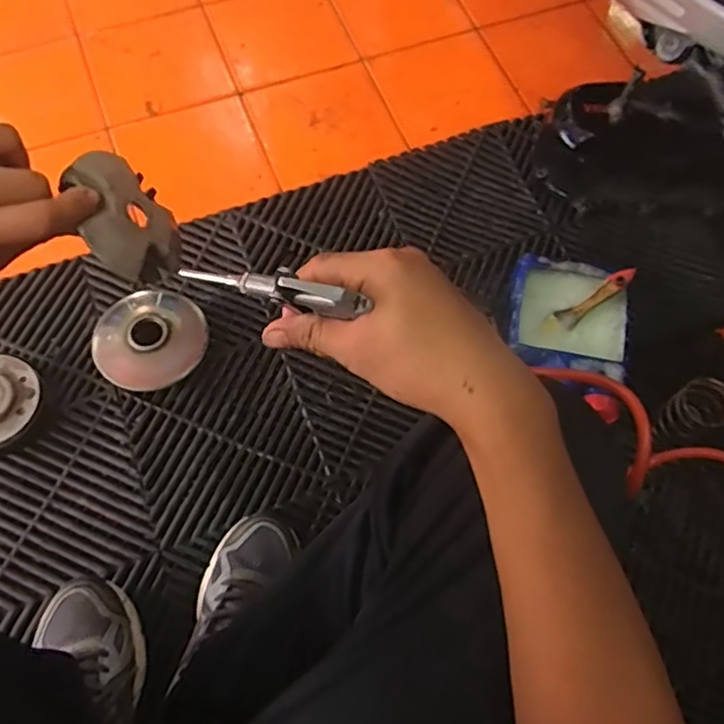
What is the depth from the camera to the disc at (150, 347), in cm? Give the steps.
Opposite edges: (91, 340), (208, 340)
Real size across the line of sight ≈ 14.6 cm
Apparent size = 208 − 91 = 117 px
Focal length ≈ 620 px
Distance from the camera = focal length × real size / apparent size = 620 × 14.6 / 117 = 77.4 cm
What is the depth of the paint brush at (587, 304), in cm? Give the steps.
Opposite edges: (558, 323), (636, 270)
Real size across the line of sight ≈ 11.7 cm
Apparent size = √((636 − 558)² + (323 − 270)²) = 94 px
Distance from the camera = focal length × real size / apparent size = 620 × 11.7 / 94 = 77.2 cm
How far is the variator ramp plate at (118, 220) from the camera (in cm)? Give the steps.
Opposite edges: (73, 161), (171, 275)
Real size across the line of sight ≈ 9.5 cm
Apparent size = √((171 − 73)² + (275 − 161)²) = 150 px
Distance from the camera = focal length × real size / apparent size = 620 × 9.5 / 150 = 39.3 cm
